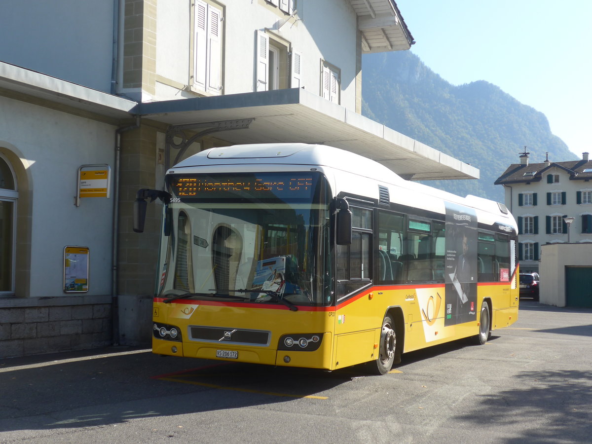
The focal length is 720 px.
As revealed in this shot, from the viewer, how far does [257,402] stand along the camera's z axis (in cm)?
806

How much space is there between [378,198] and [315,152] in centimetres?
167

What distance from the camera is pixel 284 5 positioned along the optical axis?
61.9ft

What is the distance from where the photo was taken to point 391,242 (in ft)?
33.7

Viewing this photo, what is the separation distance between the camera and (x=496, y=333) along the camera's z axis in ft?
59.7

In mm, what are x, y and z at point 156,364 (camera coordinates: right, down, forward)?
(-2136, 2189, 10961)

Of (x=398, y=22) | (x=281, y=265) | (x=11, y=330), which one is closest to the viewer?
(x=281, y=265)

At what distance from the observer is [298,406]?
786cm

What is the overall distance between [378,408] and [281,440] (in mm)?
1834

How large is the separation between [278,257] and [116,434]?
2.84 metres

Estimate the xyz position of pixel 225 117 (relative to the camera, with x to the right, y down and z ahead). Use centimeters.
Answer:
(-134, -199, 1358)

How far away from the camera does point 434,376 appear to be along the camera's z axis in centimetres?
1030

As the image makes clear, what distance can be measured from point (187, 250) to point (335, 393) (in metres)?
2.51

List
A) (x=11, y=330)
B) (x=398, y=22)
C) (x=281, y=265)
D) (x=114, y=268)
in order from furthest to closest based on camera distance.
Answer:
(x=398, y=22) → (x=114, y=268) → (x=11, y=330) → (x=281, y=265)

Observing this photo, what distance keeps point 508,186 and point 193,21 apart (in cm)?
6155

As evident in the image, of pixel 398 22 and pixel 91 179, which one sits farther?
pixel 398 22

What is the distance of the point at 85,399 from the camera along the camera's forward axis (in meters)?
8.09

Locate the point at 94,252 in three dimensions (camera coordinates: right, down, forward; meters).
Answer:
(-3.75, 0.56, 13.31)

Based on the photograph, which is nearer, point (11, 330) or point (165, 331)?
point (165, 331)

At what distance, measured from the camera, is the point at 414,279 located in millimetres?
11164

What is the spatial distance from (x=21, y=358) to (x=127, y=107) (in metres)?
4.74

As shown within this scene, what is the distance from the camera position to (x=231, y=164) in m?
8.95

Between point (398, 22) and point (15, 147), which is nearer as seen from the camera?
point (15, 147)
